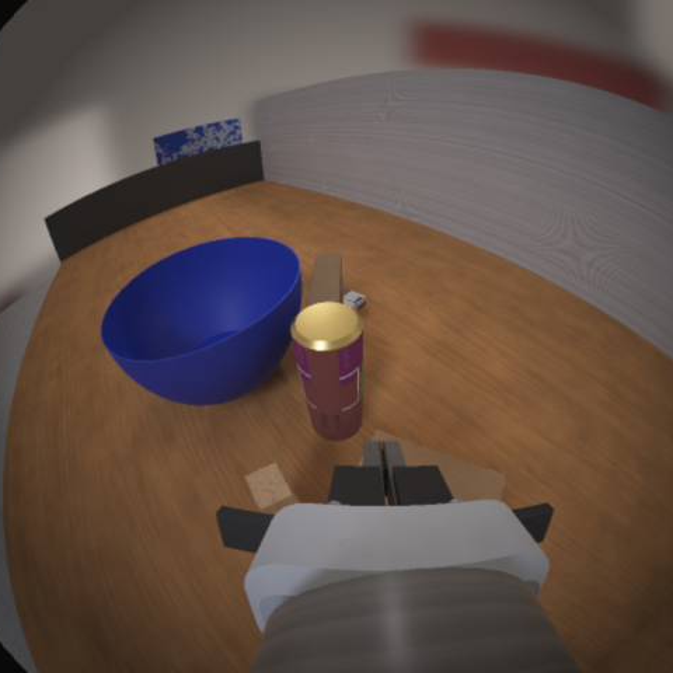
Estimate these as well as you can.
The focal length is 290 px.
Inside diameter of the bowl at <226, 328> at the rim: 9 in
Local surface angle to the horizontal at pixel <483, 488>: 0 degrees
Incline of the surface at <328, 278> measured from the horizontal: 0 degrees
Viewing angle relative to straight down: 48 degrees
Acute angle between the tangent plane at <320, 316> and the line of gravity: 90 degrees
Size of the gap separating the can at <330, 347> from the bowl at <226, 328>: 1 in
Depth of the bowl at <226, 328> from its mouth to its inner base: 5 in
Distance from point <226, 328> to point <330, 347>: 11 in
